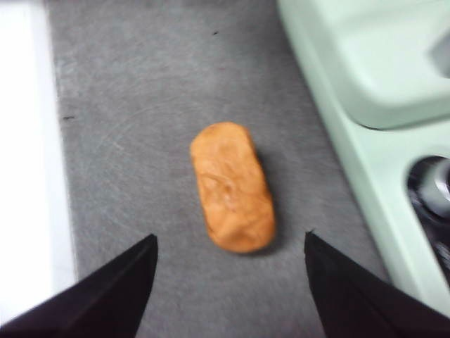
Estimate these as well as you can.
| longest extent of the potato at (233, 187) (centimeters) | 9.3 |
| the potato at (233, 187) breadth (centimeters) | 4.6 |
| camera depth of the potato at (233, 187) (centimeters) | 20.7 |
